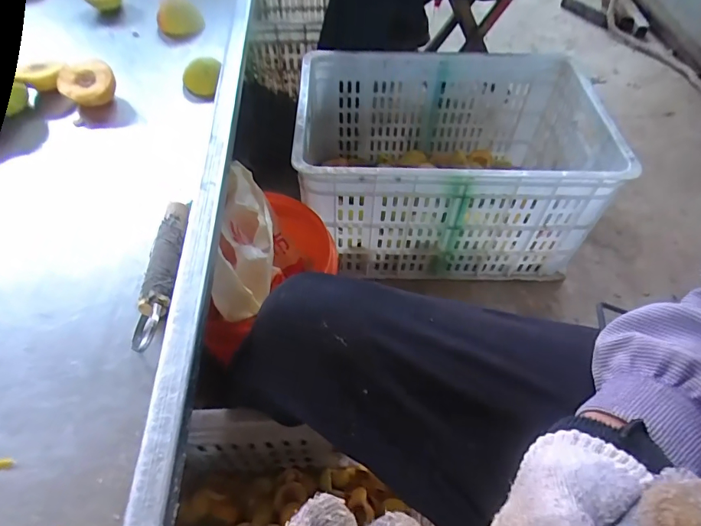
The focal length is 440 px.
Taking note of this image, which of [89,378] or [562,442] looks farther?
[89,378]

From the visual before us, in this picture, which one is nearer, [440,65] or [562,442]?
[562,442]

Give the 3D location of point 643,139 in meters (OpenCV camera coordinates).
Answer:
(0.712, -0.300, 1.079)

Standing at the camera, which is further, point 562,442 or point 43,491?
point 43,491

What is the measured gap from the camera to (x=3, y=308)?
1.167 feet

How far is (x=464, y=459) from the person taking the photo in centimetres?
27.4

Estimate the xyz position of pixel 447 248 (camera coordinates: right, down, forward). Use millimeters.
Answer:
(174, -25, 797)

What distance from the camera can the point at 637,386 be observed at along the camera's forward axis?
0.820 ft

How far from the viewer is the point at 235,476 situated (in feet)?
1.805

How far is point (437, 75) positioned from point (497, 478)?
2.520 feet

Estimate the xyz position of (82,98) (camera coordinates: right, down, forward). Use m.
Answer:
(-0.300, -0.184, 0.496)

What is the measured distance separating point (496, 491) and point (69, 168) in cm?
52.5

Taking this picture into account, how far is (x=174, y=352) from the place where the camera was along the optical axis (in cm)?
28.6

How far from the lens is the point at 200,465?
0.534 m

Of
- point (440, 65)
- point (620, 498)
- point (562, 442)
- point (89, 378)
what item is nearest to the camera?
point (620, 498)

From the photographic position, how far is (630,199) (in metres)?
0.977

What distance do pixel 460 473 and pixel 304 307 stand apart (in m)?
0.143

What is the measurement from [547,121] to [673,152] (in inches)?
15.70

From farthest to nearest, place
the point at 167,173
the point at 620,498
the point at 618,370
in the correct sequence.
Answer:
the point at 167,173 → the point at 618,370 → the point at 620,498

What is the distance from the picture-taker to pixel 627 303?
86.5 cm

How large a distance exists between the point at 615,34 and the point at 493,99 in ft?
2.474

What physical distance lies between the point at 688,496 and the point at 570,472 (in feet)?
0.121

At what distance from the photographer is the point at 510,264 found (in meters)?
0.846
